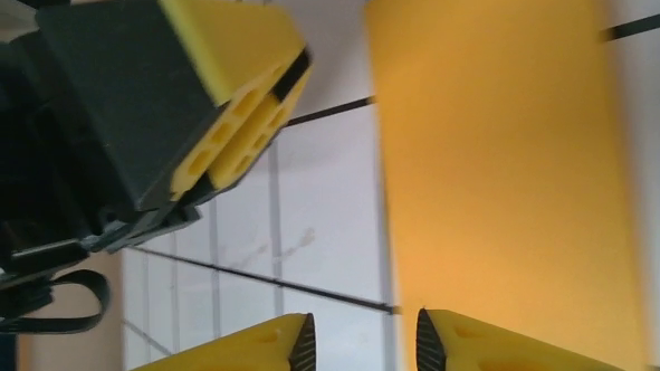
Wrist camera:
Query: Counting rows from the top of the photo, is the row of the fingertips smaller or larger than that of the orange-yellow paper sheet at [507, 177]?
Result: The row number is larger for the fingertips.
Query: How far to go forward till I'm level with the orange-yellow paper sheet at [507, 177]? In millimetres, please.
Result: Close to 76 millimetres.
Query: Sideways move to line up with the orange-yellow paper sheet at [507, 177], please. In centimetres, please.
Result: Maybe 5.3 centimetres to the right.
